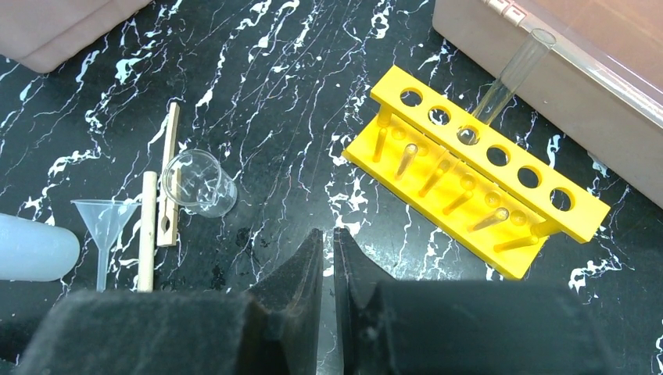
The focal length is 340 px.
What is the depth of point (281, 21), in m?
0.47
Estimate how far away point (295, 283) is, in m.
0.09
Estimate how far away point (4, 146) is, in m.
0.42
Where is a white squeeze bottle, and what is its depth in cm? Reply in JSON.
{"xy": [40, 246], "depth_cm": 32.7}
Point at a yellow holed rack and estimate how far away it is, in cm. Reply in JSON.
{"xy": [498, 215], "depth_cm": 29.5}
